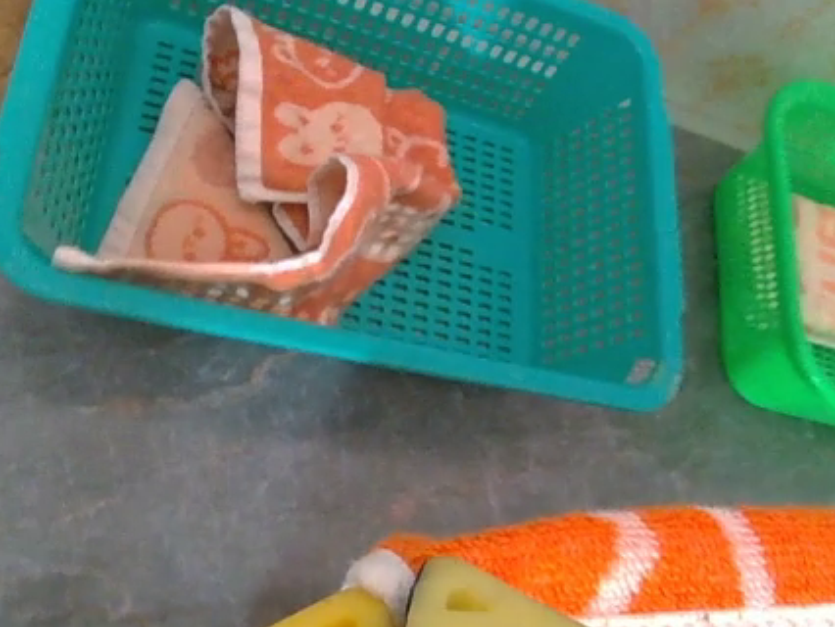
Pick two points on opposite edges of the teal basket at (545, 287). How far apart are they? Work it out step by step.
Actual span ≈ 35.9 cm
Opposite edges: (17, 58), (672, 180)
Span in pixels = √((672 − 17)² + (180 − 58)²) = 666 px
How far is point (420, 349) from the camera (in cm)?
36.4
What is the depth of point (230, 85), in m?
0.437
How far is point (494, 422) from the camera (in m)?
0.489
